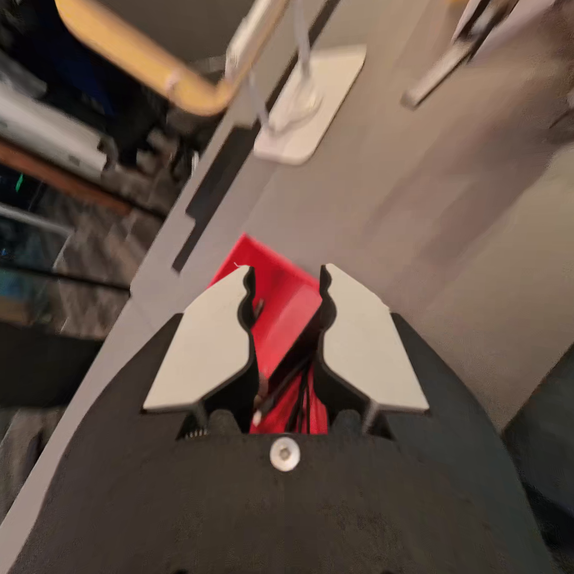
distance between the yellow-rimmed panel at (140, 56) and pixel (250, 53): 14.2 cm
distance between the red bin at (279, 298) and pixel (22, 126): 396.1 cm
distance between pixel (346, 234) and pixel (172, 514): 35.6 cm
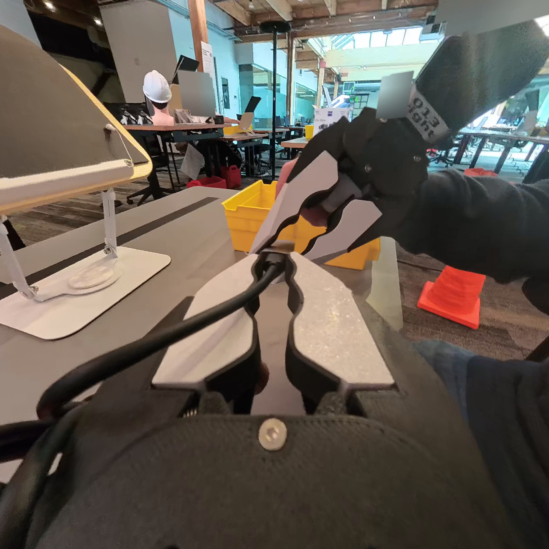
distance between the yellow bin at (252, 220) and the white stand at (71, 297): 31.5 cm
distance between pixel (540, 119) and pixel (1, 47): 669.3 cm
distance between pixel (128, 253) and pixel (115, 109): 269.9 cm
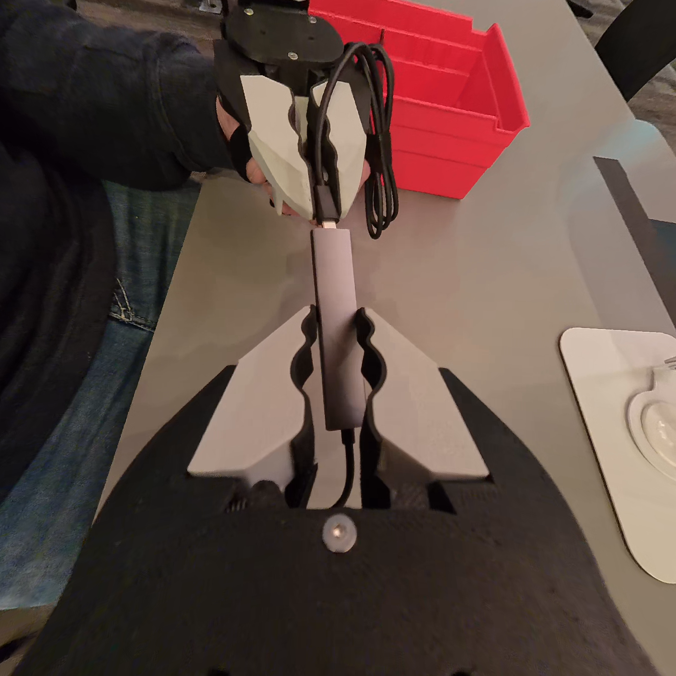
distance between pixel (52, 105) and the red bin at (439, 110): 34.9 cm
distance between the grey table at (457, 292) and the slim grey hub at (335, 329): 22.7 cm
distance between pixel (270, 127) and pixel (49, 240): 22.8 cm
